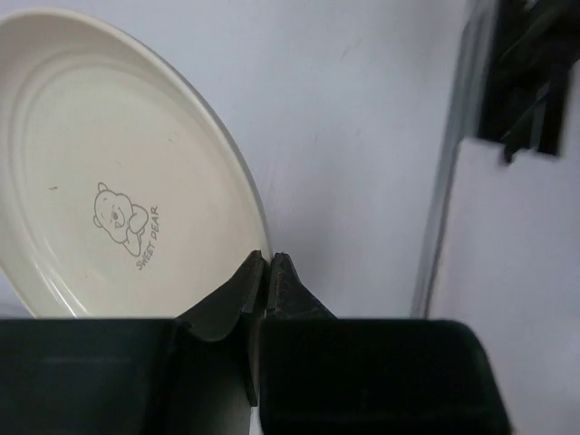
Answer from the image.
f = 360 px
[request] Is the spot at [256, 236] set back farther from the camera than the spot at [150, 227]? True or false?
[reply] False.
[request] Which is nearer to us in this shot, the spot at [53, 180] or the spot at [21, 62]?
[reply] The spot at [21, 62].
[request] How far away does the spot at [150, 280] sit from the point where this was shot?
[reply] Around 194 millimetres.
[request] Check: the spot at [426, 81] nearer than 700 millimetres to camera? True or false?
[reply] True.
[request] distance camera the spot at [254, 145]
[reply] Around 438 millimetres.
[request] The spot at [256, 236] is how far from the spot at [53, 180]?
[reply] Around 130 millimetres.
